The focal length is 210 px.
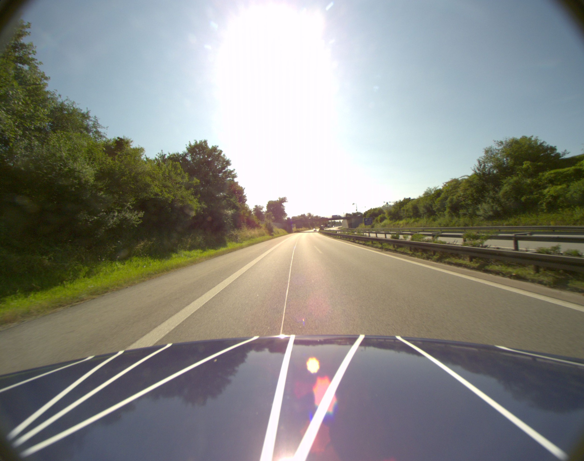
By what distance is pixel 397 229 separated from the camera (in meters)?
40.2

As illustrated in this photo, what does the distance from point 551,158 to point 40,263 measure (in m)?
41.2

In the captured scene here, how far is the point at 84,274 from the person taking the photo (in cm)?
805

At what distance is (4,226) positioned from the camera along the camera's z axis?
26.8ft

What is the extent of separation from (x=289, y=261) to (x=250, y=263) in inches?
80.3

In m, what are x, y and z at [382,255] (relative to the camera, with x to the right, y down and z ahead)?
(5.45, 1.38, 12.54)

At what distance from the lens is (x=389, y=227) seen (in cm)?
5209

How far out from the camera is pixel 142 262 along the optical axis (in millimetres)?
11275

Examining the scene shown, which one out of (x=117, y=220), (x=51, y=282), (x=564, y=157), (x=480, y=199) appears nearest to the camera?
(x=51, y=282)

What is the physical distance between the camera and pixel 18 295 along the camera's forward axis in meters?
5.98

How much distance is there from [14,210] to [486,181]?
135 feet

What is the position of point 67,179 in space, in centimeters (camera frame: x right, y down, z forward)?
(-902, -212, 818)

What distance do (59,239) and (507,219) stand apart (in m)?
37.2

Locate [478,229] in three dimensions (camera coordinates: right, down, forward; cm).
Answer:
(1934, -34, 2136)

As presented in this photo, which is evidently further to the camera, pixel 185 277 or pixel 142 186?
pixel 142 186

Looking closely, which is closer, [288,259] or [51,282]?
[51,282]

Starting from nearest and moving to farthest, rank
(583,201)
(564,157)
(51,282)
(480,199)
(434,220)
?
1. (51,282)
2. (583,201)
3. (564,157)
4. (480,199)
5. (434,220)

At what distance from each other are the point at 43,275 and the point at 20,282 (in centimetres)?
59

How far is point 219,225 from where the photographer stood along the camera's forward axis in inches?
1038

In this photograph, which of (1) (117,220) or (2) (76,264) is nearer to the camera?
(2) (76,264)

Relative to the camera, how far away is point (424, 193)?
41192 mm

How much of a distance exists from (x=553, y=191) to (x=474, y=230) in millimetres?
6614

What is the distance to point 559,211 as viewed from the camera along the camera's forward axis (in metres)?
18.5
